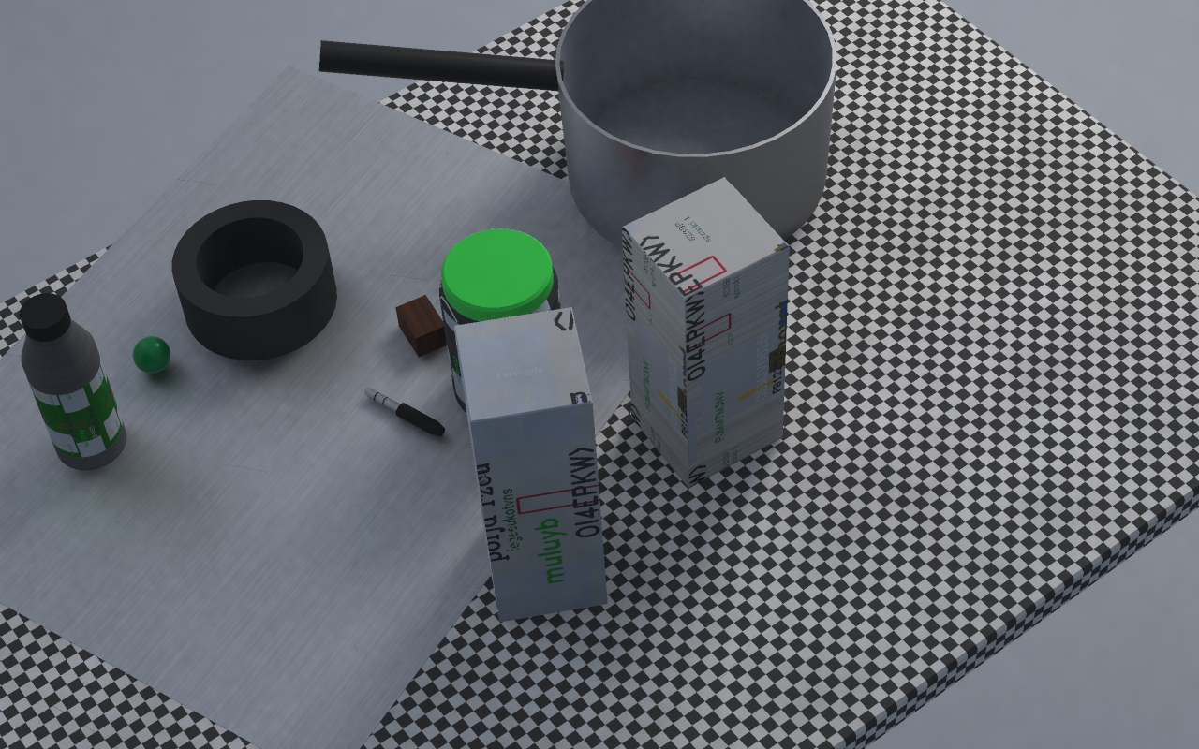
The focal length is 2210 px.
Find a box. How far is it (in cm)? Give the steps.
Pixel: (534, 462)
Edge pixels: (476, 473), (595, 455)
Apparent size = sqrt((595 - 476)^2 + (473 - 455)^2) = 120 px
Physical size ≈ 7.1 cm
Depth = focal length * physical size / apparent size = 2210 * 7.1 / 120 = 130.8 cm
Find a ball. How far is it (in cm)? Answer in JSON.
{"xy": [151, 354], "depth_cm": 153.7}
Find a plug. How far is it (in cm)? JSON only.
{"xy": [407, 413], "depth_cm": 151.2}
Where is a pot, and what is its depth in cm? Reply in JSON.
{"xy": [666, 101], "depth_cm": 169.9}
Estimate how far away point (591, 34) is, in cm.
163.2
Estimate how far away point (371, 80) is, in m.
2.69
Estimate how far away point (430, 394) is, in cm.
153.4
